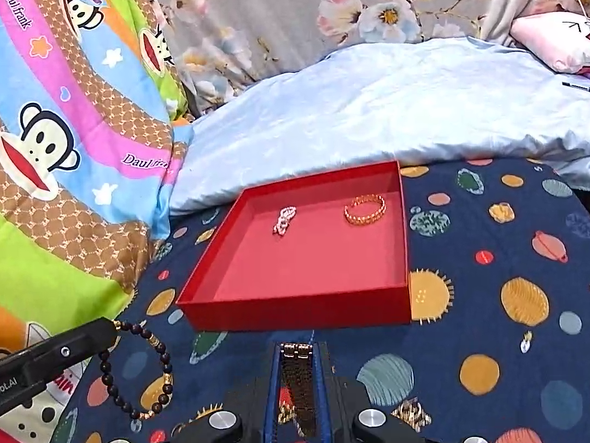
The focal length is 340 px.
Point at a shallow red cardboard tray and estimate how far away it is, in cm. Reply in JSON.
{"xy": [332, 271], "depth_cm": 38.5}
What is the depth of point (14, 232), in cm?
40.2
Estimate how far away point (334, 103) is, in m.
0.76
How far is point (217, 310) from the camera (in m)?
0.34
